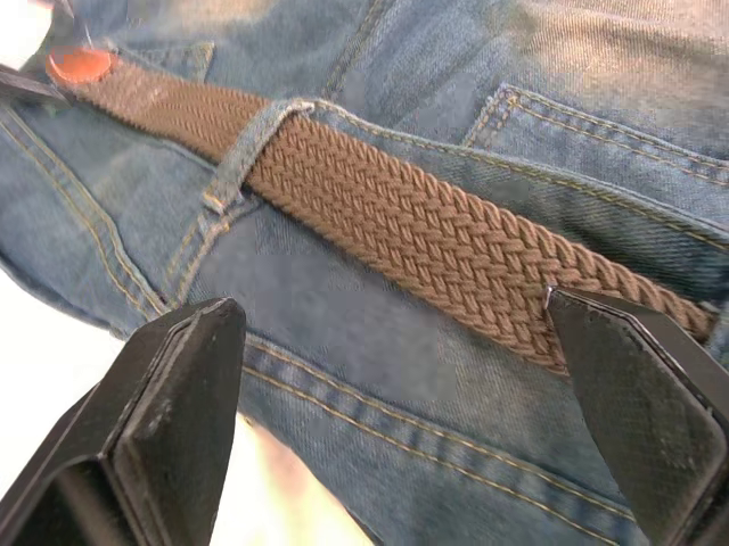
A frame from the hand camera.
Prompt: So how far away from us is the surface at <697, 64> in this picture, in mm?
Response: about 141 mm

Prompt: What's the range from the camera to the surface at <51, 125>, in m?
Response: about 0.213 m

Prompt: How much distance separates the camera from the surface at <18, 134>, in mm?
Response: about 213 mm

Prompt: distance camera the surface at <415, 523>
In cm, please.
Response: about 11.1 cm

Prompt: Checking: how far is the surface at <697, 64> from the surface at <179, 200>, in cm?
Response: about 17.9 cm

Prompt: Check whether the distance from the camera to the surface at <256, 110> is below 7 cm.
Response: no

